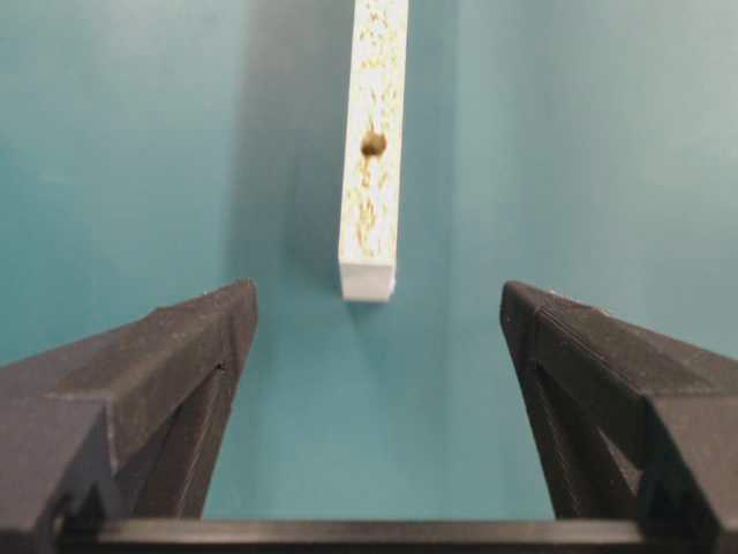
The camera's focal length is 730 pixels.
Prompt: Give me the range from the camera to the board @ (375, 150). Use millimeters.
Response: roughly 214 mm

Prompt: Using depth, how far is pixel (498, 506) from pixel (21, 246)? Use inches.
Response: roughly 7.4 in

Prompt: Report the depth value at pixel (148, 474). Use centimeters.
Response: roughly 12.6 cm

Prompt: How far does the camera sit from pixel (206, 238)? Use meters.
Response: roughly 0.260 m

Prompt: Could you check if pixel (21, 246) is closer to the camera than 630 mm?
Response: yes

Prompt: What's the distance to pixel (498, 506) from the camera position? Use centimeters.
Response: roughly 24.3 cm

